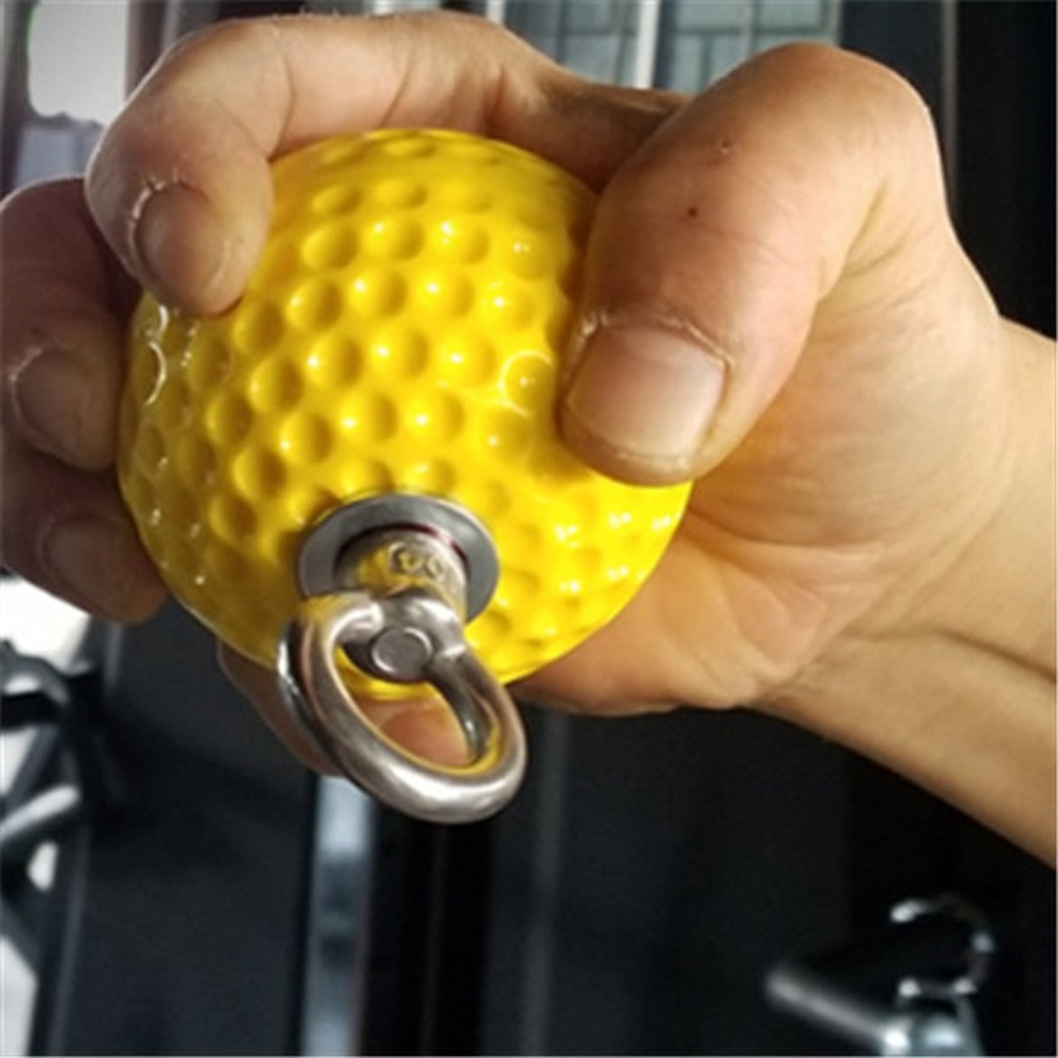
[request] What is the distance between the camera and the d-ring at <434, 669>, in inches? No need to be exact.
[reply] The z-distance from the camera to the d-ring at <434, 669> is 13 inches.
